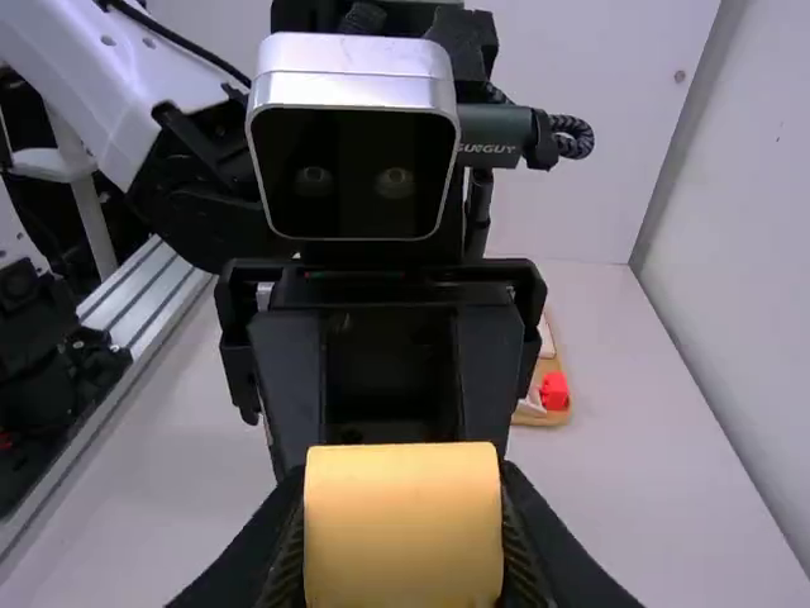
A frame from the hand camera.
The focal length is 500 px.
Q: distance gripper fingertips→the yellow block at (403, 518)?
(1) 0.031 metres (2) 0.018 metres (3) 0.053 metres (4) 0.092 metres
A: 2
